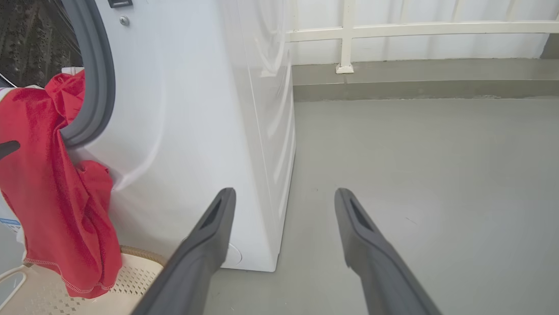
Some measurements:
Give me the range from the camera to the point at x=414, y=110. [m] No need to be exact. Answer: 0.93 m
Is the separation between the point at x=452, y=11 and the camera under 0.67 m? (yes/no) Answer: No
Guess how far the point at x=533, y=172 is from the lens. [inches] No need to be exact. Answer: 24 in
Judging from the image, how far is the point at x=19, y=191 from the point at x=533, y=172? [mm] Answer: 1040 mm
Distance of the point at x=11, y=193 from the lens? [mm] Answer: 323 mm
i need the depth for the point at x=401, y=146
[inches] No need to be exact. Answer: 30 in
